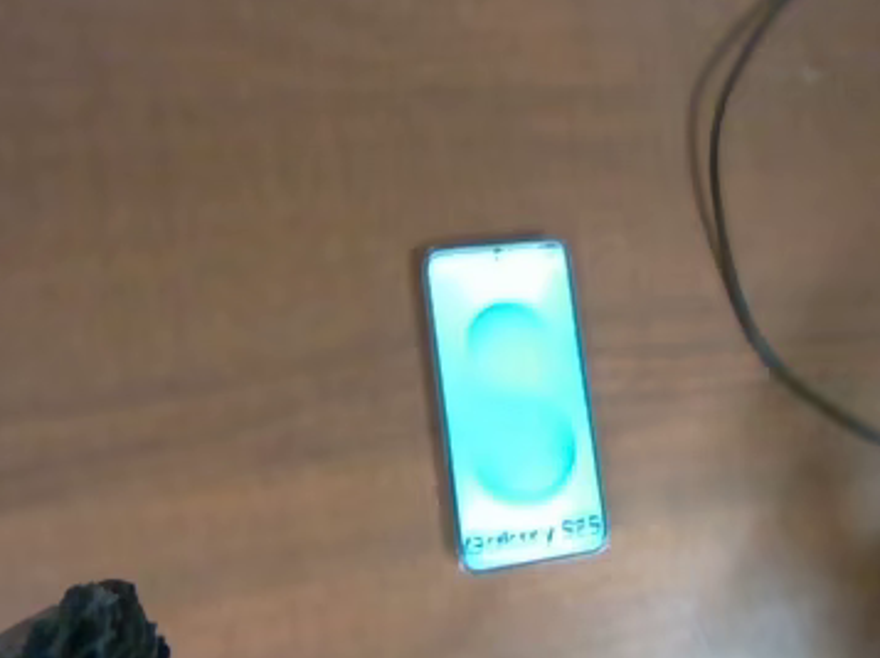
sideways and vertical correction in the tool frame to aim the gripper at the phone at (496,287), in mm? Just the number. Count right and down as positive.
-18, 72

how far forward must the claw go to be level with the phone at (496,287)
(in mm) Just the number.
277

